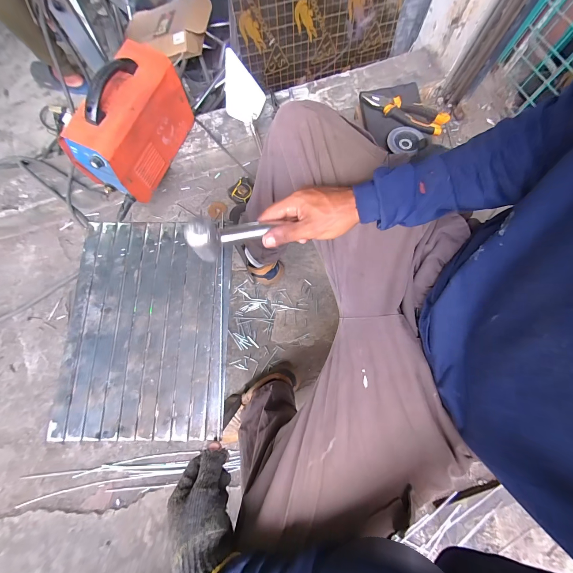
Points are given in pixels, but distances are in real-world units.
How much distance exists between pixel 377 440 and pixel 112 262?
483 mm

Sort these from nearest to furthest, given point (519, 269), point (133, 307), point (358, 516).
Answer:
1. point (519, 269)
2. point (358, 516)
3. point (133, 307)

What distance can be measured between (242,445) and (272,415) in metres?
0.101

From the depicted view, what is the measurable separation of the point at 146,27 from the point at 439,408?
5.277 ft

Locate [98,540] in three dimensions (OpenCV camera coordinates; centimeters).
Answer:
(-49.3, 66.5, 69.5)

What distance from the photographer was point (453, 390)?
32.2 cm

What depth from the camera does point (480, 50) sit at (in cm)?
81.4

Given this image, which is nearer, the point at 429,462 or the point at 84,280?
the point at 429,462

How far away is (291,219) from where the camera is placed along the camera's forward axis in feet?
1.206

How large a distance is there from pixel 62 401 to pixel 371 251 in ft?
1.682

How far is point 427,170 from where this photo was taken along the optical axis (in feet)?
1.010

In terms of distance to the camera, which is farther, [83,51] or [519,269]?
[83,51]

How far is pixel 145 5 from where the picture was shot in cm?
115.5

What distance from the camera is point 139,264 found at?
1.465 ft

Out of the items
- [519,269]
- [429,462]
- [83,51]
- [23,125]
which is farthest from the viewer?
[23,125]

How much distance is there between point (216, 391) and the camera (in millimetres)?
405

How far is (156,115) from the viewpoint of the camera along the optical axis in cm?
68.7

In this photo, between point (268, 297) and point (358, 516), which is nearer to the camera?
point (358, 516)

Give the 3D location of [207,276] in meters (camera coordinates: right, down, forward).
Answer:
(-0.131, -0.016, 0.440)

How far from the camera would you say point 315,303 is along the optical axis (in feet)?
2.715

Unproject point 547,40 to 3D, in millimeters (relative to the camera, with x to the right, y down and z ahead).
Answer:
(751, -709, 763)

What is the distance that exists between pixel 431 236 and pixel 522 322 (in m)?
0.196

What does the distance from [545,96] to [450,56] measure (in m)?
0.319
